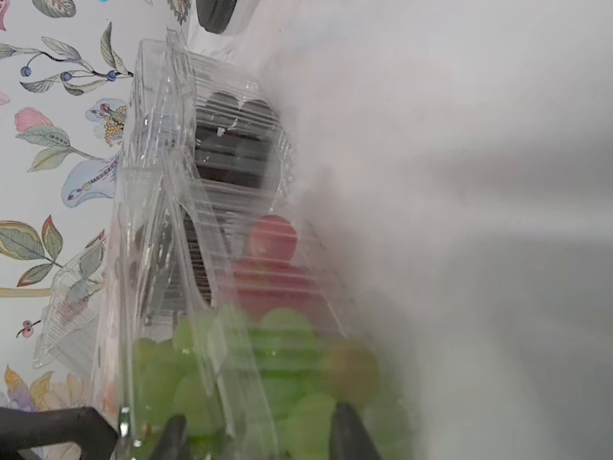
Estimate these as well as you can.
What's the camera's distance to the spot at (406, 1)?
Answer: Around 14.7 cm.
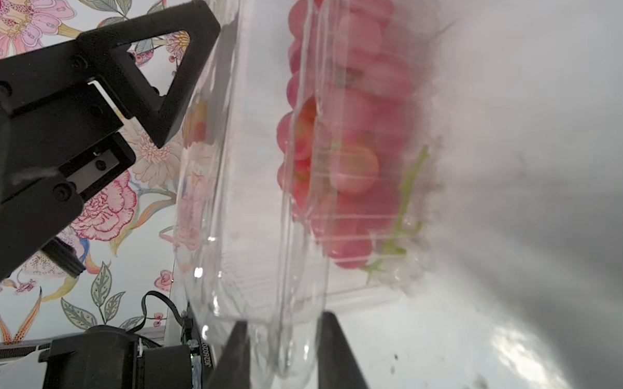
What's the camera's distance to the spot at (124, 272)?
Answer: Around 66.2 cm.
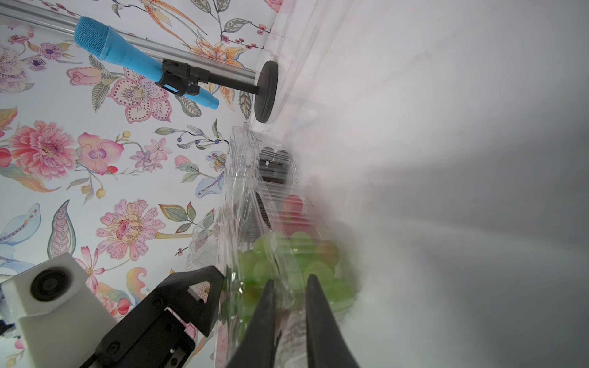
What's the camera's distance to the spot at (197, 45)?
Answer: Around 55.6 cm.
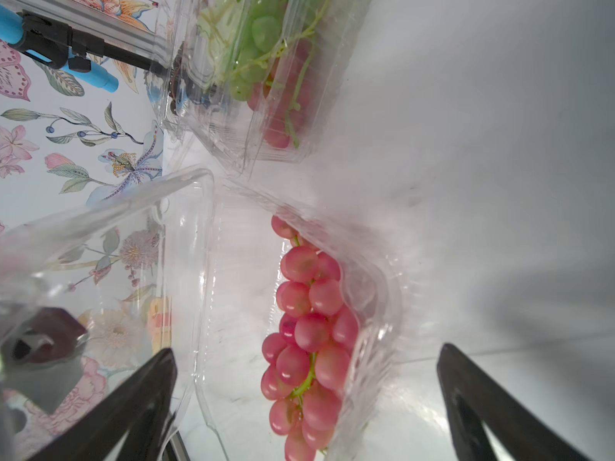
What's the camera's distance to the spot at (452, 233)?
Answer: Around 11.9 cm.
